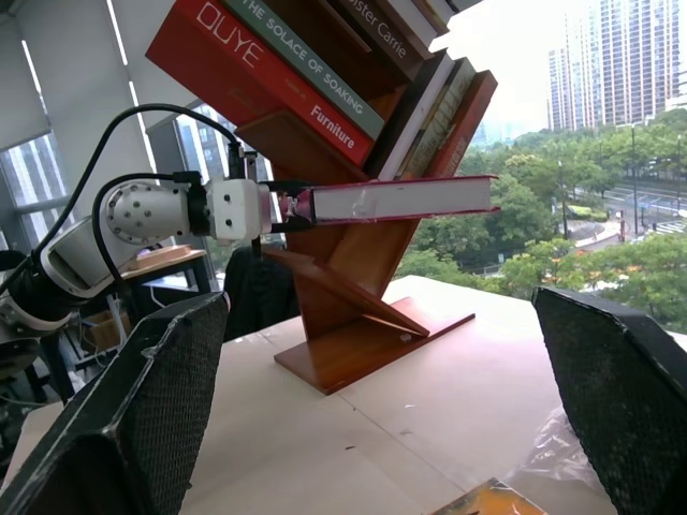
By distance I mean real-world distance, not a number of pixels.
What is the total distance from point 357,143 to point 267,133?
0.354ft

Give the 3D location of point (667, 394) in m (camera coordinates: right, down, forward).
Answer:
(0.048, 0.020, 0.061)

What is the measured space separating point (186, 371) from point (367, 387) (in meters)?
0.469

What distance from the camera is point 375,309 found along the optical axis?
62.1 centimetres

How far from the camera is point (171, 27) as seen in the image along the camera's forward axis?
0.377 meters

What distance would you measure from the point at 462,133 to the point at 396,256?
17.9 centimetres

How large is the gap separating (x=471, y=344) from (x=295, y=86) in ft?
1.291

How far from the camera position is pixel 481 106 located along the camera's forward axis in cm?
52.4

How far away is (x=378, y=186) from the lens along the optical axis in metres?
0.345

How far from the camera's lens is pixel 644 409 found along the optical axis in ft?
0.209

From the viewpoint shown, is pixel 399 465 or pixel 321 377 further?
pixel 321 377

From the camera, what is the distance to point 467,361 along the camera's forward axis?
0.531m

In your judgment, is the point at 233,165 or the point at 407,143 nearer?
the point at 233,165

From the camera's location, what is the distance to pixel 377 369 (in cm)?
55.9

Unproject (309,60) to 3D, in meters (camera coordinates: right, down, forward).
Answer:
(-0.030, -0.199, 0.424)

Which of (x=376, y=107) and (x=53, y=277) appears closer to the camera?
(x=53, y=277)

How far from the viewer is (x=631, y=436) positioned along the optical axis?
2.62 inches
